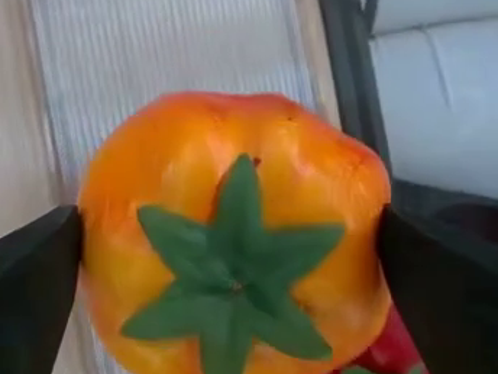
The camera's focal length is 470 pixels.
Query: What distance separates the orange tomato located at 233,245 from the camera, in cm? Roughly is fine. Answer in a sentence.
Result: Judging by eye, the orange tomato located at 233,245 is 9 cm from the camera.
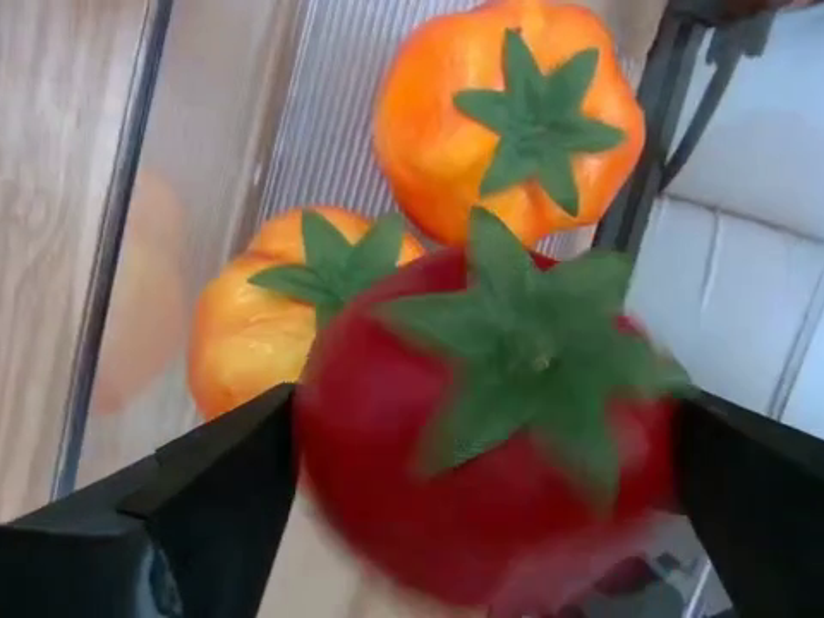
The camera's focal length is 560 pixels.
Query: What distance separates the green stem located at 486,431 from the camera, in cm? Roughly is fine. Answer in a sentence.
Result: Judging by eye, the green stem located at 486,431 is 7 cm from the camera.
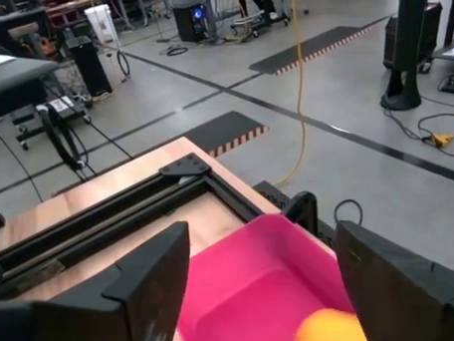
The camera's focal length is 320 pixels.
Query: What distance separates the red bin located at 249,274 from the camera, in cm? Roughly is fine. Answer in a sentence.
Result: Judging by eye, the red bin located at 249,274 is 31 cm from the camera.
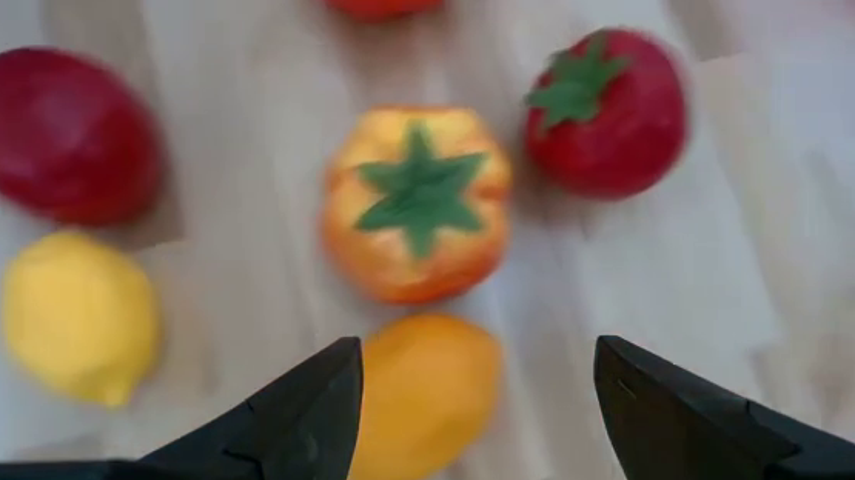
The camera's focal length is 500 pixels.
Query: What distance separates the plain orange fruit from the camera, in cm? Roughly is fine. Answer in a sentence.
Result: Judging by eye, the plain orange fruit is 18 cm from the camera.
